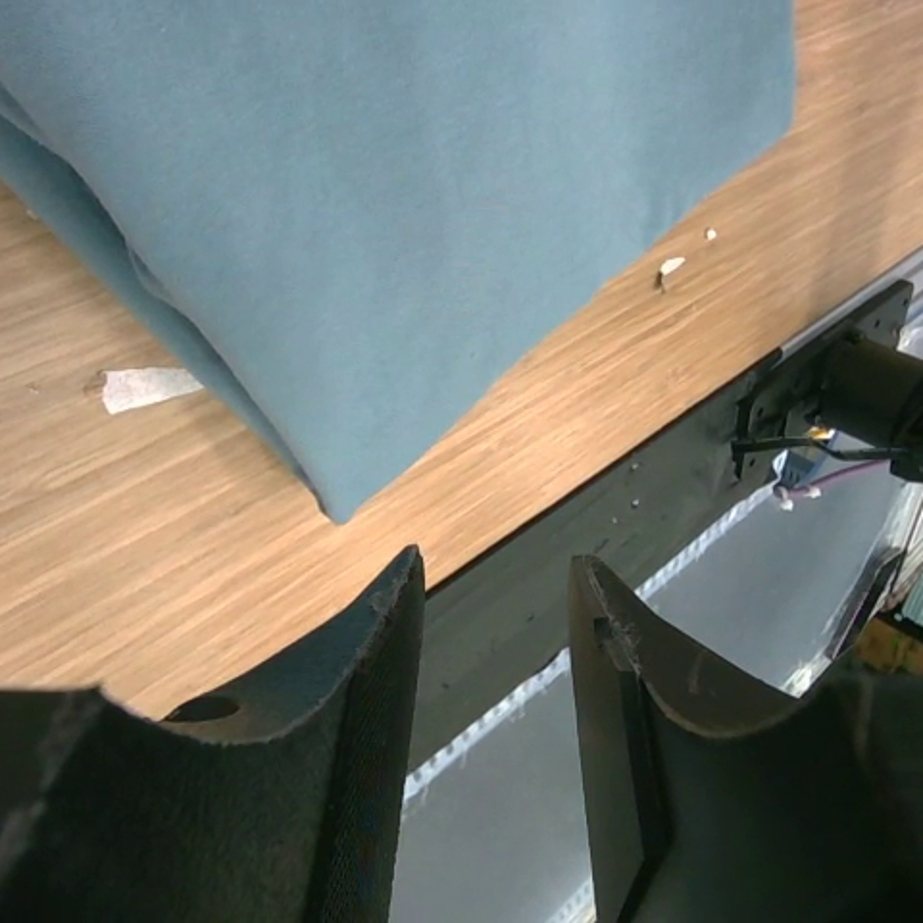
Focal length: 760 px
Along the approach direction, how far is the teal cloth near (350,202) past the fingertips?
Roughly 84mm ahead of the tips.
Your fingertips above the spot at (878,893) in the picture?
Yes.
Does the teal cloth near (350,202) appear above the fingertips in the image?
Yes.
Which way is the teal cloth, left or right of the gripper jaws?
That's left.
